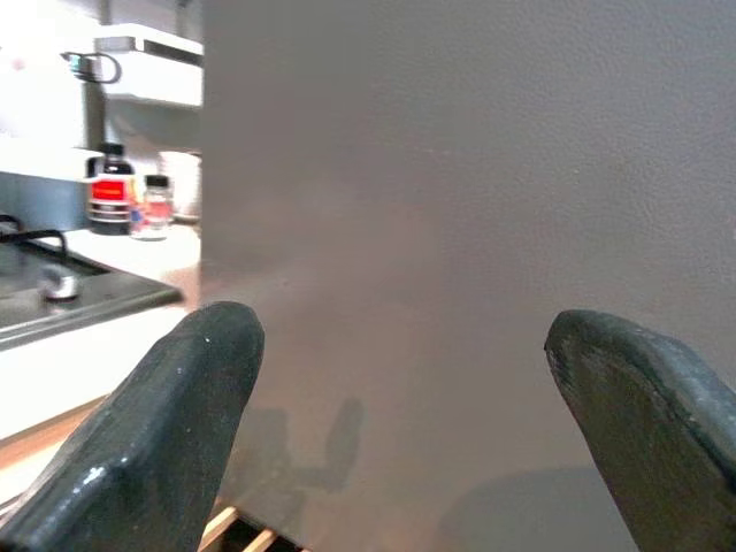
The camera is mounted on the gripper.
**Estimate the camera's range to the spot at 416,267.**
0.262 meters

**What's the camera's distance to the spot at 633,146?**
0.198 meters

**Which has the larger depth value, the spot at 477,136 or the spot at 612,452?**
The spot at 477,136

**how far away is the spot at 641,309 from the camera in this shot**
0.213 meters

